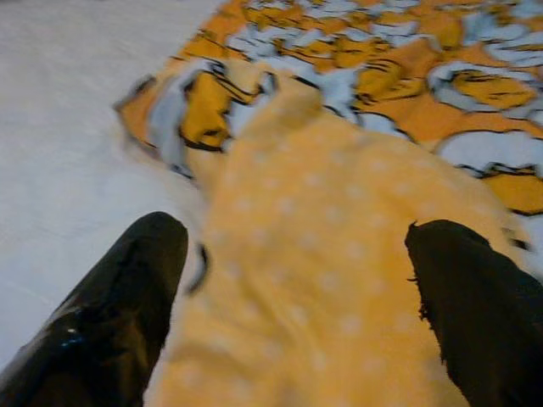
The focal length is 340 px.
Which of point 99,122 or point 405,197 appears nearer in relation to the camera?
point 405,197

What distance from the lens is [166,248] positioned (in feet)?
0.28

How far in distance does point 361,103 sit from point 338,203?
259 mm

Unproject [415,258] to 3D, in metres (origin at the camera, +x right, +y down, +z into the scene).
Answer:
(0.044, 0.017, 0.102)

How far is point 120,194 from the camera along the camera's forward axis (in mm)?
345

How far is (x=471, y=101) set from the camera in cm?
46.0

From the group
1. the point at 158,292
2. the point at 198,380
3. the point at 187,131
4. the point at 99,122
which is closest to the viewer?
the point at 158,292

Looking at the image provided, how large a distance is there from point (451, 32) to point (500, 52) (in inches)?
3.62

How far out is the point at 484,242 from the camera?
0.08 metres

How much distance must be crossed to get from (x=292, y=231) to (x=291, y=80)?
0.603 feet

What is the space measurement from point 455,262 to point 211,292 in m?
0.16

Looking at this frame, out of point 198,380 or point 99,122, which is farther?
point 99,122

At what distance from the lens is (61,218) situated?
321 millimetres

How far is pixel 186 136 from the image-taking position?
323mm

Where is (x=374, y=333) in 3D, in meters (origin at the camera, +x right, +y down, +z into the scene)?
(0.057, 0.072, 0.186)

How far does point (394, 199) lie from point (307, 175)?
0.06 metres

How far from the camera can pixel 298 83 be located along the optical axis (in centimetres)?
33.9

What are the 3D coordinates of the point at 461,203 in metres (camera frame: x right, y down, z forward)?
(0.122, 0.002, 0.217)

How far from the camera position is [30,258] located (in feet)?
0.95

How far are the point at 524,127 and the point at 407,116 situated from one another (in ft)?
0.42

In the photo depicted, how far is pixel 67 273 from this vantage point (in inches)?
10.87

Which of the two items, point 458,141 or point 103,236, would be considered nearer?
point 103,236

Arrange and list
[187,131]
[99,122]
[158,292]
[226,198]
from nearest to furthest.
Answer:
1. [158,292]
2. [226,198]
3. [187,131]
4. [99,122]
